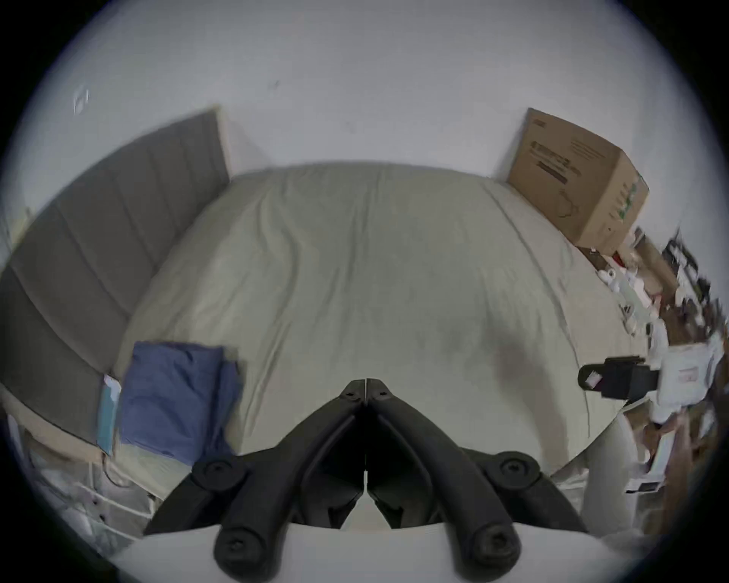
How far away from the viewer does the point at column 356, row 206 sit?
About 59.0 cm.
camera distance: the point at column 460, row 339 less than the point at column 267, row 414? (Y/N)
N.
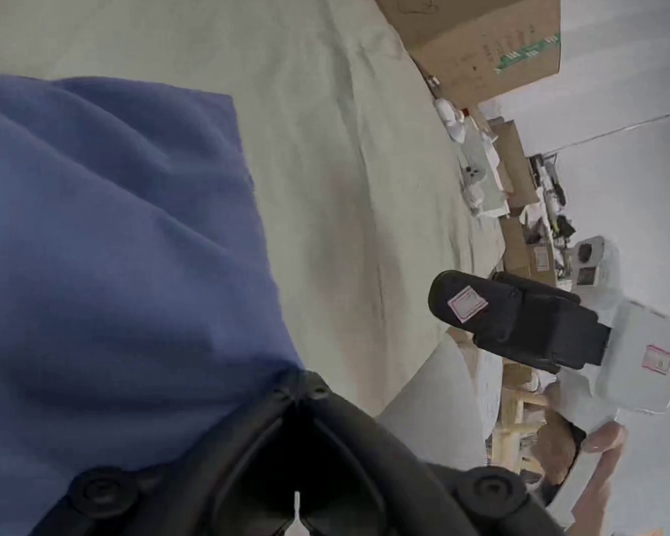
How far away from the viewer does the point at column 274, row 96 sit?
About 16.7 cm.
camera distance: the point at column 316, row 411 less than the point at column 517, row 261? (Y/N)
Y.
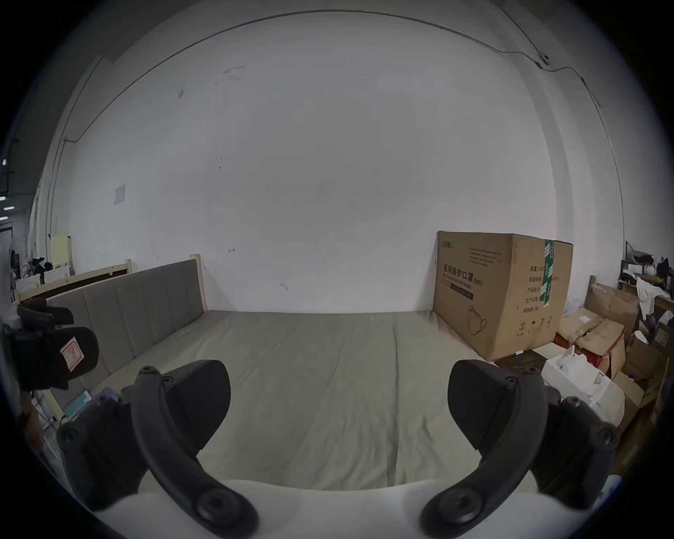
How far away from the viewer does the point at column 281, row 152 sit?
About 100.7 cm.
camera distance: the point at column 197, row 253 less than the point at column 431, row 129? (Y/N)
N.
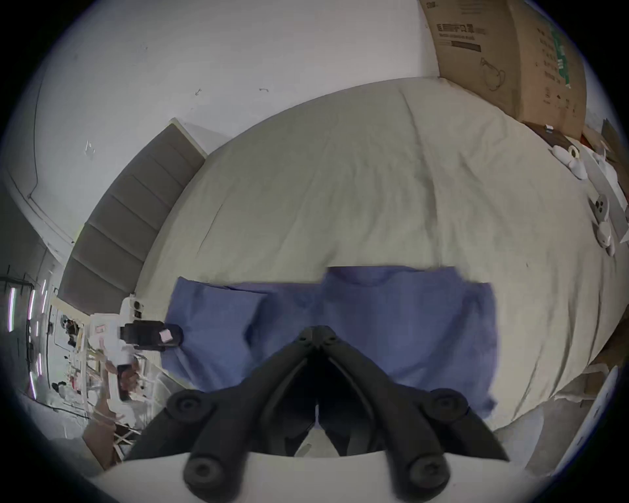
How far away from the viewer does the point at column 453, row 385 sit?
About 11.3 cm.
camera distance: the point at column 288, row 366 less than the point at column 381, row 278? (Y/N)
Y.
